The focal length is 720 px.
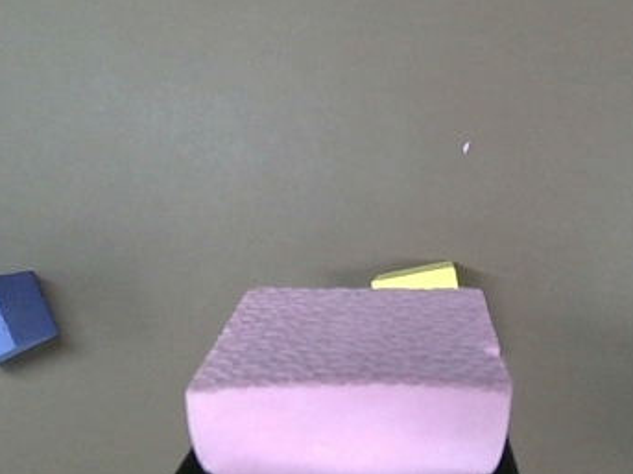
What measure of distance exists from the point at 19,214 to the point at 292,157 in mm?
232

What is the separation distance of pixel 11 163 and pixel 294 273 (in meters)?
0.25

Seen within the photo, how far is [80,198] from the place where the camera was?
610 millimetres

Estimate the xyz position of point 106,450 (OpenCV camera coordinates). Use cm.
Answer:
(-16.9, 17.4, 61.1)

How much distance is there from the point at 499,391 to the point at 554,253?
0.44 meters

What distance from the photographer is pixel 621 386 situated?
540 millimetres

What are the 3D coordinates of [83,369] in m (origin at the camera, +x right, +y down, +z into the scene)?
(-0.188, 0.108, 0.613)

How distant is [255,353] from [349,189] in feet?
1.42

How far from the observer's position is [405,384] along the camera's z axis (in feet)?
0.43

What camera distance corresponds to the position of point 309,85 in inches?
22.69

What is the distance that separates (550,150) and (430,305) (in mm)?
416

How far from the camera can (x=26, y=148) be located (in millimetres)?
617

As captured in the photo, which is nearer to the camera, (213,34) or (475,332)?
(475,332)

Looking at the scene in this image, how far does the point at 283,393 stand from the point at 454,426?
32 mm

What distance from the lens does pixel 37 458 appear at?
24.44 inches

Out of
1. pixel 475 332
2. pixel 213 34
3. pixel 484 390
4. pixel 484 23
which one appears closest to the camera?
pixel 484 390

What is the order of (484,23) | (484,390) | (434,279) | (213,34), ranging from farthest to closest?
(213,34) → (484,23) → (434,279) → (484,390)

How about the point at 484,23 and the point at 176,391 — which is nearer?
the point at 484,23

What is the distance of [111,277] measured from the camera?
1.992 feet

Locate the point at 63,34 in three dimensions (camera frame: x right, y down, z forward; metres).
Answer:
(-0.207, -0.168, 0.610)

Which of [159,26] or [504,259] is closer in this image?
[504,259]

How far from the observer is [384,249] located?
569 millimetres

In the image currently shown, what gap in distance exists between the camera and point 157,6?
23.47 inches
